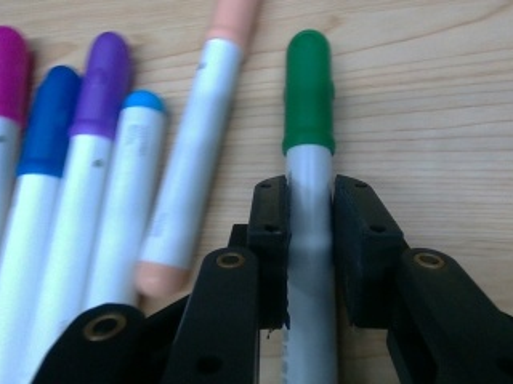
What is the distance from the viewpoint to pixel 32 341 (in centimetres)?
10.6

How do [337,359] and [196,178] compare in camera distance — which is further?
[196,178]

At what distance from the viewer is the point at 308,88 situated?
9.8cm

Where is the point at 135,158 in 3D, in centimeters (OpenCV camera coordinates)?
(-4.1, -1.1, 12.1)

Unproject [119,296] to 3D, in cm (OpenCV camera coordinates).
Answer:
(-4.2, 3.2, 10.9)

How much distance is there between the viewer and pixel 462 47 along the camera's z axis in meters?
0.12

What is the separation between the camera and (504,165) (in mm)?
107

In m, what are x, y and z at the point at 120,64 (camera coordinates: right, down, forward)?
(-0.052, -0.049, 0.136)

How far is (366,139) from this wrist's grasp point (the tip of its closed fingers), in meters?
0.03

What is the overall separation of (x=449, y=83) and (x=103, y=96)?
0.407 feet

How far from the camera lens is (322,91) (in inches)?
3.88

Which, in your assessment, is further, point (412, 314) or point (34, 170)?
point (34, 170)

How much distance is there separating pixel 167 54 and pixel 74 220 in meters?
0.08

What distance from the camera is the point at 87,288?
0.11 m

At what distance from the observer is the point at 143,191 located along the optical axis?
0.12 m

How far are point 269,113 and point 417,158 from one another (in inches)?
2.15

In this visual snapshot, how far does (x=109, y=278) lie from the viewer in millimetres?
109

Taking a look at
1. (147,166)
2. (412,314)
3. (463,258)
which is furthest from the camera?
(147,166)

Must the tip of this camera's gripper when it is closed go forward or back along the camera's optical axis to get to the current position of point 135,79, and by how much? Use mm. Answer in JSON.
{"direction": "forward", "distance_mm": 35}

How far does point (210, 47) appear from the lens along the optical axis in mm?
127

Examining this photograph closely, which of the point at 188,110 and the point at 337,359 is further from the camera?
the point at 188,110

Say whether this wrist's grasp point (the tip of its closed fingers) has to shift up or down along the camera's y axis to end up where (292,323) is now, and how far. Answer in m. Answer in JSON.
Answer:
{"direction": "down", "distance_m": 0.025}

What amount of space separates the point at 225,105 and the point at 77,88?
6.0 cm

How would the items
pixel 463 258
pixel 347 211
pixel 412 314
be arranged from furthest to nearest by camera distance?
pixel 463 258, pixel 347 211, pixel 412 314

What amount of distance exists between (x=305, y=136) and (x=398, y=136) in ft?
0.14

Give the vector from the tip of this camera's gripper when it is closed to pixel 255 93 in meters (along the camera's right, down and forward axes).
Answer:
(-0.015, -0.044, 0.022)

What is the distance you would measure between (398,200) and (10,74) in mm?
157
